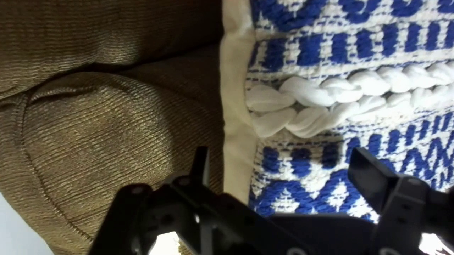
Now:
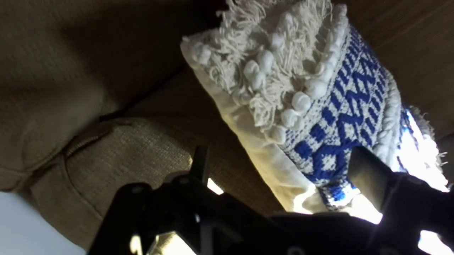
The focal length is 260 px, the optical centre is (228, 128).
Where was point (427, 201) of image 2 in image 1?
on the gripper
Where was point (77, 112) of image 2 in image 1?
[61, 47]
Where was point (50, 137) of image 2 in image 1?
[11, 67]
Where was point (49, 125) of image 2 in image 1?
[14, 51]
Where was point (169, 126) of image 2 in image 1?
[175, 110]
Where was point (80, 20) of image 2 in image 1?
out of view
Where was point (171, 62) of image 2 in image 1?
[212, 27]
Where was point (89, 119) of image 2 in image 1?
[75, 63]
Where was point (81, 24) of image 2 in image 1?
out of view
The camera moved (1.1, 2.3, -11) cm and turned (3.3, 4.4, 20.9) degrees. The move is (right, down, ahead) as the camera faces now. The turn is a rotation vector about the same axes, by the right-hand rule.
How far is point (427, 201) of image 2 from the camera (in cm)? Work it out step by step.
Same point in image 1: it moves with the camera, so can't triangulate
Depth by eye ≈ 9.9 cm
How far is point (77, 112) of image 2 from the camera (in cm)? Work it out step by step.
Same point in image 1: (61, 47)
Lens distortion: small
Corrected for the turn = (61, 47) rotated by (-3.3, -4.4, -20.9) degrees = (17, 130)
Shift in x = 17 − 77 = -60 px
Pixels from centre = 17 − 228 = -211 px
Depth = (focal length × move right − pixels from centre × move ahead) / shift = (260 × 1.1 − (-211) × (-11)) / (-60) = (286 − 2321) / (-60) = -2035 / (-60) = 33.9 cm
